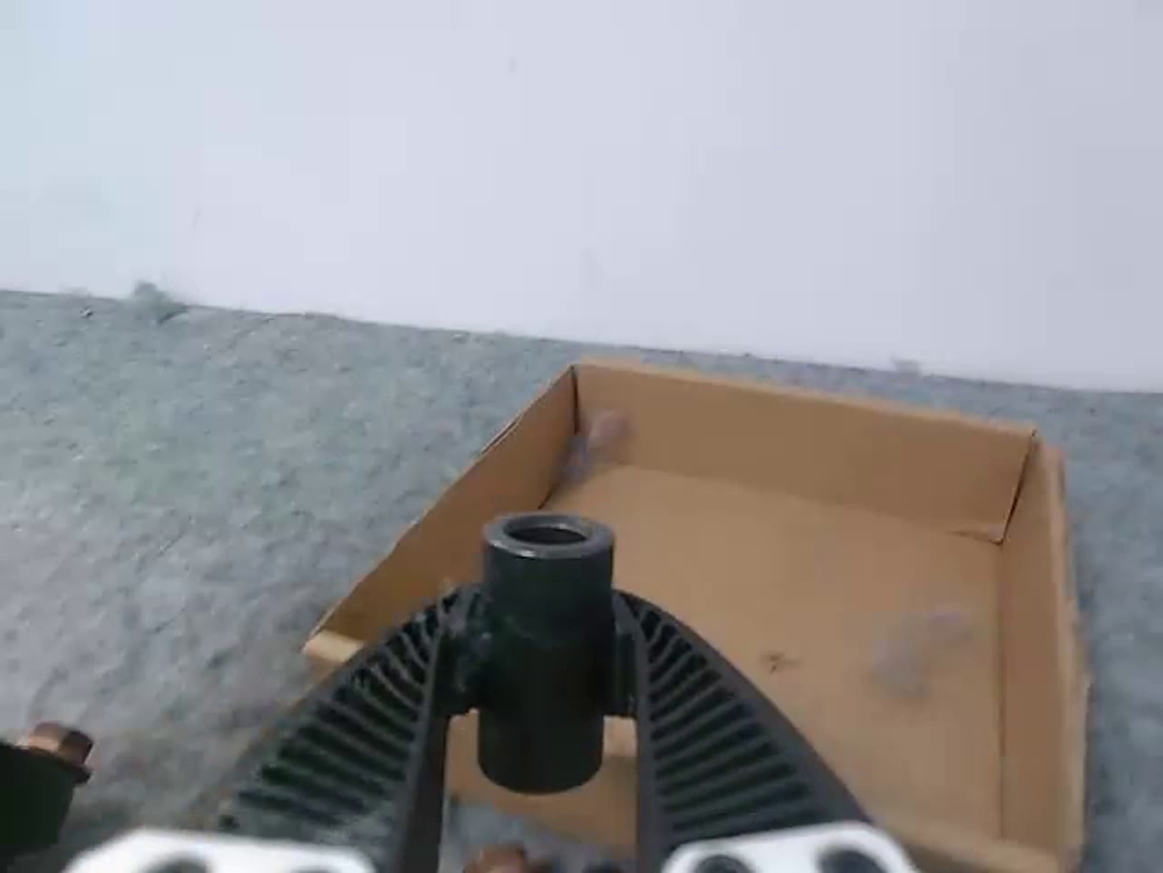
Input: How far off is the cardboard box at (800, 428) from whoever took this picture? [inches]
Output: 11
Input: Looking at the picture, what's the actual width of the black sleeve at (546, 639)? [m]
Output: 0.02
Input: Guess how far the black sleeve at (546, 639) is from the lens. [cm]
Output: 11
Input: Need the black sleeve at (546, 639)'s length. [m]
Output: 0.04
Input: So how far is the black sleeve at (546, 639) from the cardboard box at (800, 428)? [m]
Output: 0.19
